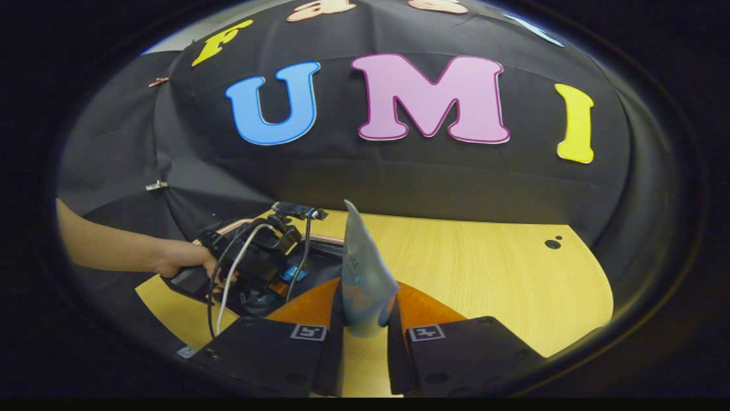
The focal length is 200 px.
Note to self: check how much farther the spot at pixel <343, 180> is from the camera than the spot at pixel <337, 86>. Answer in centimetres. 19.1 centimetres
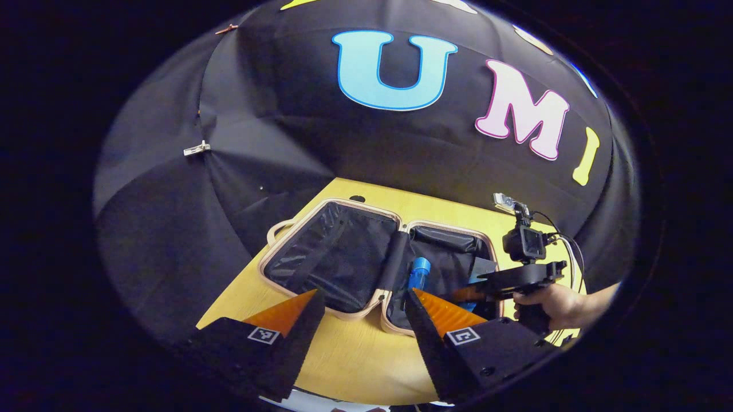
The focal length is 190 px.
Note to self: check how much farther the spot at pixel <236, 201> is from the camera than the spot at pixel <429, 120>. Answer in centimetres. 14.1 centimetres
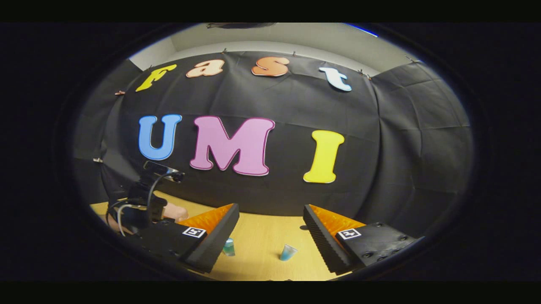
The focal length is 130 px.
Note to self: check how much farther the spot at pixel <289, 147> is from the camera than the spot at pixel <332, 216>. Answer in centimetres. 41.5 centimetres
